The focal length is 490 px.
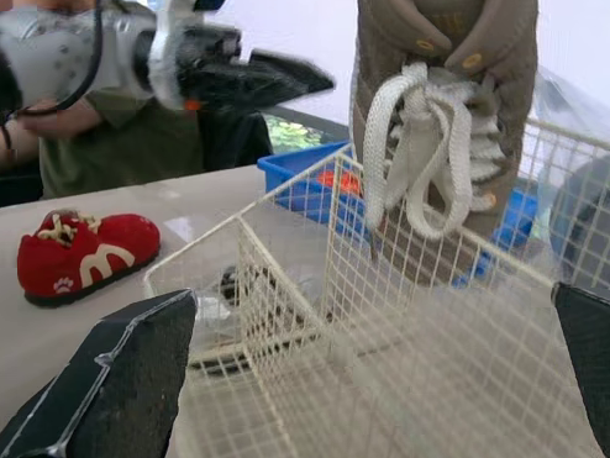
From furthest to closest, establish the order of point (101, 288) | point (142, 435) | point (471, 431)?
point (101, 288), point (471, 431), point (142, 435)

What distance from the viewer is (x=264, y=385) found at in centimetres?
35.9

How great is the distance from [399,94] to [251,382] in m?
0.25

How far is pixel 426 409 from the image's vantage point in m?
0.34

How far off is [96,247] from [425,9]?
1.285 ft

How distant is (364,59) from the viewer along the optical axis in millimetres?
227

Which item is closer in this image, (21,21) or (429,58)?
(429,58)

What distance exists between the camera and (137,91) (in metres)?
0.37

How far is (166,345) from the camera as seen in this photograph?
0.284 feet

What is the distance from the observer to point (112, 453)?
2.59 inches

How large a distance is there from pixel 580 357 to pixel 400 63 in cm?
16.2

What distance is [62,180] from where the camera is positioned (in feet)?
3.06

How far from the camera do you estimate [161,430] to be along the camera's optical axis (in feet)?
0.27

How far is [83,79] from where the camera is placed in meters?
0.34

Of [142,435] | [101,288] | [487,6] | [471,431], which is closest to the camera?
[142,435]

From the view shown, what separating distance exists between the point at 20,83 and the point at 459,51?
0.27 m

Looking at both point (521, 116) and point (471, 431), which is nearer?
point (521, 116)

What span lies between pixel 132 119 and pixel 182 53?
2.100 ft

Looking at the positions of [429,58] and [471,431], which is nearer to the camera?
[429,58]

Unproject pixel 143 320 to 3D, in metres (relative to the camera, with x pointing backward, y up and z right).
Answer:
(-0.079, -0.015, -0.026)

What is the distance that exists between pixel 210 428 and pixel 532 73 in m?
0.29

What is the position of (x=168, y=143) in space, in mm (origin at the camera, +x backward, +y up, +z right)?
(-955, 162, -261)

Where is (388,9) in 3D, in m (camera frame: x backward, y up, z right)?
(-0.196, 0.088, 0.034)
